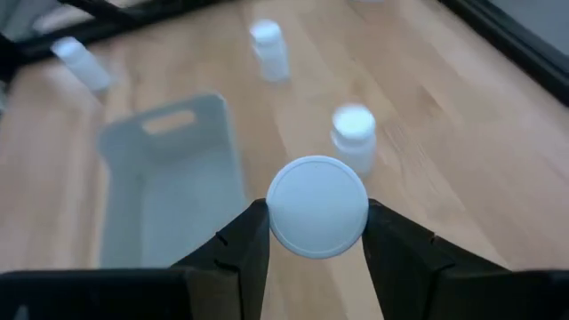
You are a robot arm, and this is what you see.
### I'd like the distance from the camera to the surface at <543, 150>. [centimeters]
Its depth is about 28.1 cm.

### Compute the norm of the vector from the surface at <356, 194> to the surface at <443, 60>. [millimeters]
Straight line: 358 mm.

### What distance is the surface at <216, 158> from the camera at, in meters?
It's about 0.343 m away.

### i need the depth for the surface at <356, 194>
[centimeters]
It's 9.4 cm away.

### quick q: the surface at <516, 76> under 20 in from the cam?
Yes

